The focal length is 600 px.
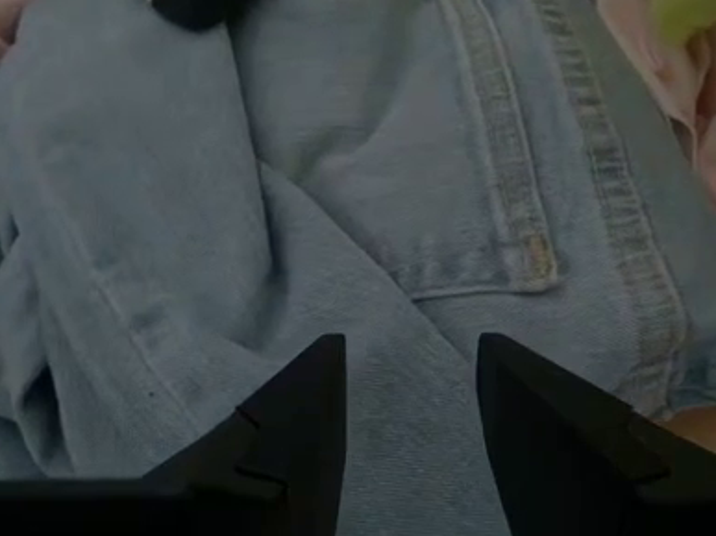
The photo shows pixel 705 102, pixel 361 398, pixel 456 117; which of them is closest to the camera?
pixel 361 398

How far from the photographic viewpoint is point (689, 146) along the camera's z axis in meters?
0.21

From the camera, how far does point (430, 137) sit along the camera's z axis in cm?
18.6

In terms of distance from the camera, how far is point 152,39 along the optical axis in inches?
8.02

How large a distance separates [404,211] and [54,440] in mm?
131

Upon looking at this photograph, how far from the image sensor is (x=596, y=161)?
17.0 cm

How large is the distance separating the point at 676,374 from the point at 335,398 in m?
0.12

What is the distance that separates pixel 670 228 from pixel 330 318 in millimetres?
97

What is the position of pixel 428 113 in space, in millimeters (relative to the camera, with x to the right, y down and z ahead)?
(22, -49, 191)

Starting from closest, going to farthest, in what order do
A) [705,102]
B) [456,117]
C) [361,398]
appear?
[361,398] → [456,117] → [705,102]

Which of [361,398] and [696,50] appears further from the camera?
[696,50]

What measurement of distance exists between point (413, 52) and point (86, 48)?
11.8cm

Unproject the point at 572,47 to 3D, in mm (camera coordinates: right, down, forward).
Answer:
(68, -70, 189)

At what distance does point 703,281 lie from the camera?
158mm

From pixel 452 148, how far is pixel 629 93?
62mm

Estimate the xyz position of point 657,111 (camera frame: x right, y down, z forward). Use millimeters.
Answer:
(98, -51, 195)

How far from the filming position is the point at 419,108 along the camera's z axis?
7.58 inches

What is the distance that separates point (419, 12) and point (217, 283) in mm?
124

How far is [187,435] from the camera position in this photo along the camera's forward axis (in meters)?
0.16

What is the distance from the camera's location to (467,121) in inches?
7.23

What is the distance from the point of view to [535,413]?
0.08 m

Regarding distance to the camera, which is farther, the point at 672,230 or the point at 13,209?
the point at 13,209

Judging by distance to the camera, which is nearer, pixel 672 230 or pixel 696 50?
pixel 672 230
